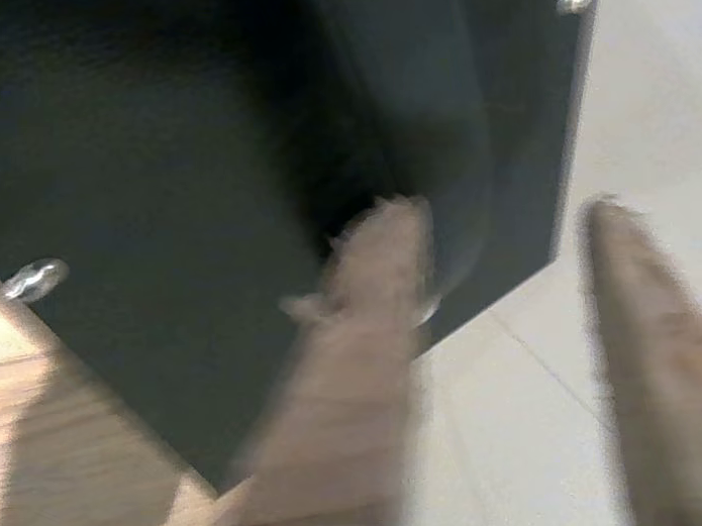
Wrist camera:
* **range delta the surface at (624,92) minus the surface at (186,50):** 9.7 in
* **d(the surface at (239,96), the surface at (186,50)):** 0.6 in
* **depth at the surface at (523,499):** 18.1 in
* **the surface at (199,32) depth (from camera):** 5.0 in
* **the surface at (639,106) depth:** 14.5 in
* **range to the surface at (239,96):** 5.4 in
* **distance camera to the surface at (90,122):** 5.0 in
